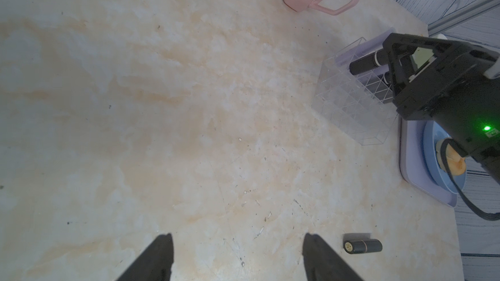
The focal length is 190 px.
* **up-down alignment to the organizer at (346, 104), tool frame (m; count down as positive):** 0.03
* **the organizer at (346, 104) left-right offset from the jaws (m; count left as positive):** -0.22
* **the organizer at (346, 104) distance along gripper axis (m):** 0.28
